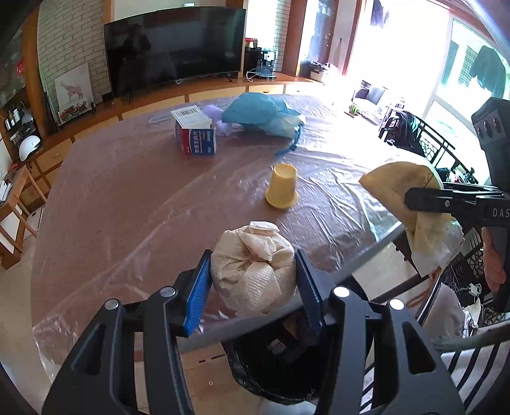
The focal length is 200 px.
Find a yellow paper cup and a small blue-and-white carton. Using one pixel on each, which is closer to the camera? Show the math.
Yellow paper cup: pixel (282, 186), depth: about 18.7 cm
Small blue-and-white carton: pixel (194, 130), depth: about 23.3 cm
Compare the depths: 18.7 < 23.3
Closer: yellow paper cup
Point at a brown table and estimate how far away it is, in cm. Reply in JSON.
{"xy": [127, 198], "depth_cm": 19.7}
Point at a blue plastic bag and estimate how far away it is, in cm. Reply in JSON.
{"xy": [261, 113], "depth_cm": 25.3}
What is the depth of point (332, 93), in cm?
218.2
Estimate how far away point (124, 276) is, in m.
0.138
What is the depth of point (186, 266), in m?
0.155
